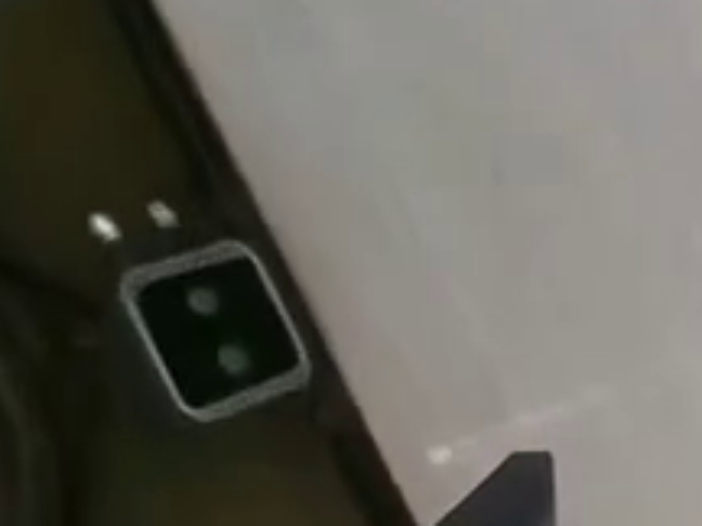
In this photo, of the spot at (622,313) and the spot at (456,349), the more distant one is the spot at (456,349).
In this photo, of the spot at (196,287) and the spot at (664,446), the more distant one is the spot at (196,287).
Measured point to point, the spot at (196,287) and the spot at (622,313) are 12.0 cm apart.
